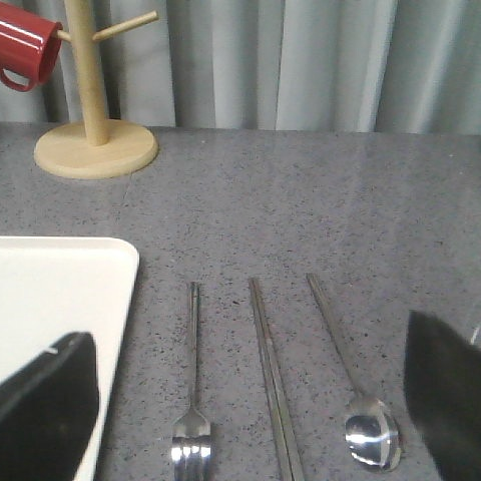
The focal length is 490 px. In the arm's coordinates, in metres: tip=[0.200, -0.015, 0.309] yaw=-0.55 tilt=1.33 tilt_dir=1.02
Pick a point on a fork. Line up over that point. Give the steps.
Fork: at (191, 430)
Going straight down, the gripper lands: below the picture
Offset right in the picture ≈ -0.038 m
Offset up in the picture ≈ 0.107 m
Picture right, in the arm's axes = (cos(yaw), sin(yaw)) = (cos(-0.55), sin(-0.55)) = (0.853, -0.523)
Picture up, in the arm's axes = (-sin(yaw), cos(yaw)) = (0.523, 0.853)
Move = offset right × picture right + offset up × picture up = -0.038 × (0.853, -0.523) + 0.107 × (0.523, 0.853) = (0.024, 0.111) m
Target = tip + move = (0.200, -0.015) + (0.024, 0.111) = (0.224, 0.096) m
Length of the move = √(0.024² + 0.111²) = 0.114 m
Lined up before moving (within 0.02 m)? 0.114 ≥ 0.02, so no
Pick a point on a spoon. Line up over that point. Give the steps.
Spoon: at (372, 433)
Going straight down, the gripper lands: below the picture
Offset right in the picture ≈ 0.078 m
Offset up in the picture ≈ 0.114 m
Picture right, in the arm's axes = (cos(yaw), sin(yaw)) = (cos(-0.55), sin(-0.55)) = (0.853, -0.523)
Picture up, in the arm's axes = (-sin(yaw), cos(yaw)) = (0.523, 0.853)
Move = offset right × picture right + offset up × picture up = 0.078 × (0.853, -0.523) + 0.114 × (0.523, 0.853) = (0.126, 0.056) m
Target = tip + move = (0.200, -0.015) + (0.126, 0.056) = (0.326, 0.041) m
Length of the move = √(0.126² + 0.056²) = 0.138 m
Lined up before moving (within 0.02 m)? 0.138 ≥ 0.02, so no
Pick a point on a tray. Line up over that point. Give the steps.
Tray: at (6, 296)
Going straight down, the gripper lands: below the picture
Offset right in the picture ≈ -0.202 m
Offset up in the picture ≈ 0.228 m
Picture right, in the arm's axes = (cos(yaw), sin(yaw)) = (cos(-0.55), sin(-0.55)) = (0.853, -0.523)
Picture up, in the arm's axes = (-sin(yaw), cos(yaw)) = (0.523, 0.853)
Move = offset right × picture right + offset up × picture up = -0.202 × (0.853, -0.523) + 0.228 × (0.523, 0.853) = (-0.053, 0.300) m
Target = tip + move = (0.200, -0.015) + (-0.053, 0.300) = (0.147, 0.285) m
Length of the move = √((-0.053)² + 0.300²) = 0.305 m
Lined up before moving (within 0.02 m)? 0.305 ≥ 0.02, so no
